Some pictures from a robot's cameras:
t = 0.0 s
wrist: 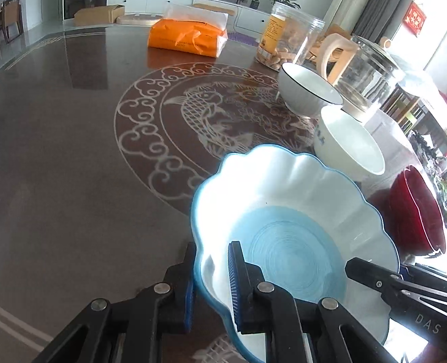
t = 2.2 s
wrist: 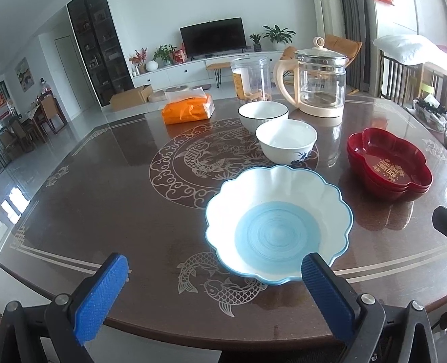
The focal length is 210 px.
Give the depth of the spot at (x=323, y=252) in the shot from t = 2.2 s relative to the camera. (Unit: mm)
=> 216mm.
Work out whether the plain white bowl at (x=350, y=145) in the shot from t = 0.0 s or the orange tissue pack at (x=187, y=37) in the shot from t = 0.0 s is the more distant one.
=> The orange tissue pack.
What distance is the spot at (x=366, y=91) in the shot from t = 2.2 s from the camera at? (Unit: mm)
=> 1945mm.
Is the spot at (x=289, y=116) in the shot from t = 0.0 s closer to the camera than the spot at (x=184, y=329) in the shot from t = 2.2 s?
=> No.
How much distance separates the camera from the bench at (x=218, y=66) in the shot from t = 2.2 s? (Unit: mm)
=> 2383mm.
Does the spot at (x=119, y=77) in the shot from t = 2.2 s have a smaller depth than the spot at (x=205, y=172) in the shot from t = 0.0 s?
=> No.
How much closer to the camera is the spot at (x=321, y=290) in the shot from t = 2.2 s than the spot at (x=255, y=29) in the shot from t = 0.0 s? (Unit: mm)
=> 1986mm.
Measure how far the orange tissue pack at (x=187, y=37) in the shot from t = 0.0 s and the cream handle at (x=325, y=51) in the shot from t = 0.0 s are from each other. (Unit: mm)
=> 275mm.
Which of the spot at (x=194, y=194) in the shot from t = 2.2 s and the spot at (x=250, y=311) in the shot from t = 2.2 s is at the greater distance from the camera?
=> The spot at (x=194, y=194) in the shot from t = 2.2 s.
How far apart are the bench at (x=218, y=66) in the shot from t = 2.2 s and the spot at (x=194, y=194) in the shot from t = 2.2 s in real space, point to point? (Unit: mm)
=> 2516mm.
